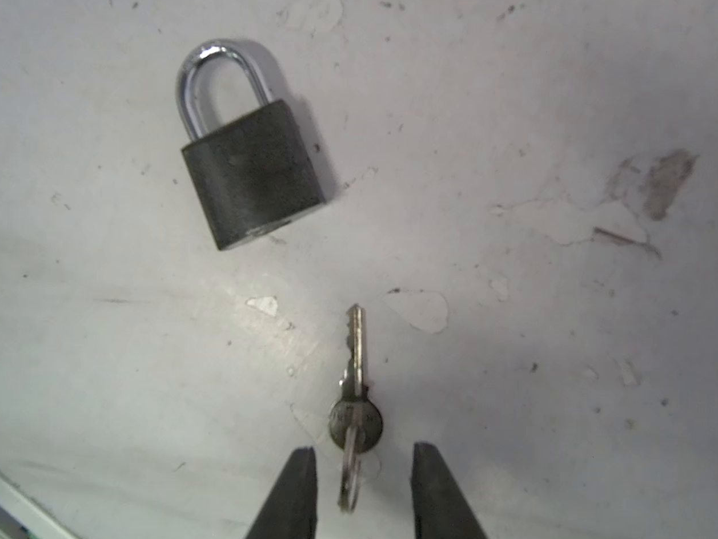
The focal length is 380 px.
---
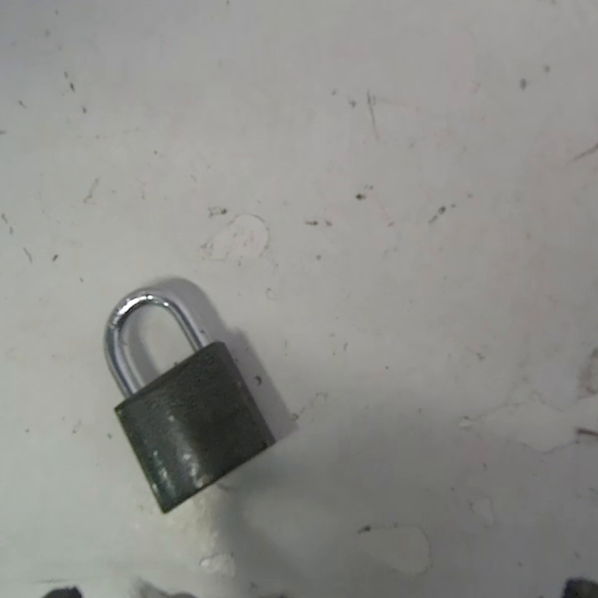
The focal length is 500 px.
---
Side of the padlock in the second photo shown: left.
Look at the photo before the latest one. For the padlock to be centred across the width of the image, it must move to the right.
